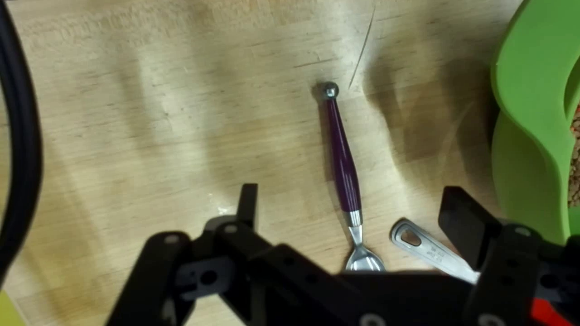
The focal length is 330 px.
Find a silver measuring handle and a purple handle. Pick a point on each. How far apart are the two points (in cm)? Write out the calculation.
Silver measuring handle: at (432, 253), depth ≈ 23.5 cm
Purple handle: at (345, 167), depth ≈ 21.4 cm
Difference across the image ≈ 8.9 cm
Depth difference = 23.5 − 21.4 = 2.1 cm
Straight-line distance = √(difference across the image² + depth difference²) = √(8.9² + 2.1²) = 9.1 cm
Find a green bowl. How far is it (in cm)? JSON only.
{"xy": [521, 112], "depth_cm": 14.7}
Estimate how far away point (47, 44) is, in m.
0.182
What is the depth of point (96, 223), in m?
0.208
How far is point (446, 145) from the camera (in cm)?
23.4
